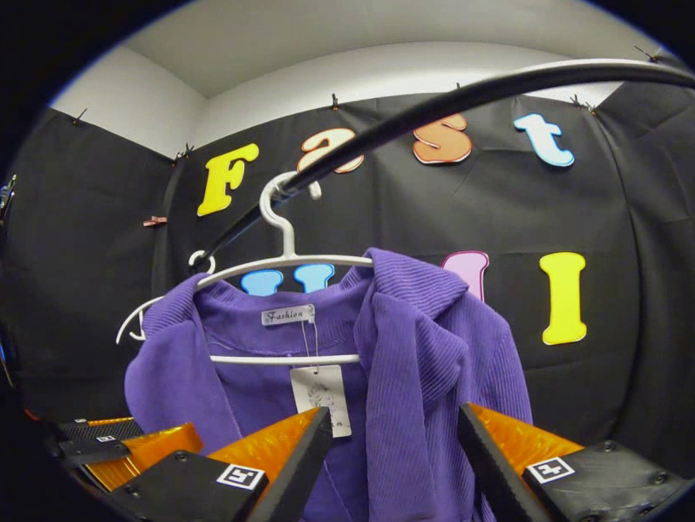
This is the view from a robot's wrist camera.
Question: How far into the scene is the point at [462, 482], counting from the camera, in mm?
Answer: approx. 147 mm

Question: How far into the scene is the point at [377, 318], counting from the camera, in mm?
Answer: approx. 199 mm

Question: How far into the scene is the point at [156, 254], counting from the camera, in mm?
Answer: approx. 968 mm

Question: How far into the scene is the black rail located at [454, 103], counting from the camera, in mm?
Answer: approx. 122 mm

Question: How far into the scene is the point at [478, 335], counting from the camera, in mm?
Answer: approx. 201 mm

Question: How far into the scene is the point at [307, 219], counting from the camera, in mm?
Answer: approx. 851 mm

